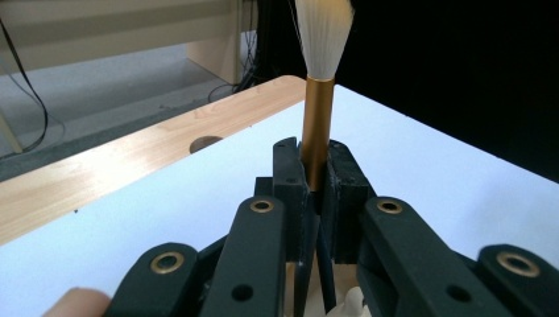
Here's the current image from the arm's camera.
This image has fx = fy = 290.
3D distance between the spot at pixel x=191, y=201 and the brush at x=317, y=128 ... 19.8 cm.
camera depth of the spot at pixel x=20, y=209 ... 25.3 cm.
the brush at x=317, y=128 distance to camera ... 9.2 cm.
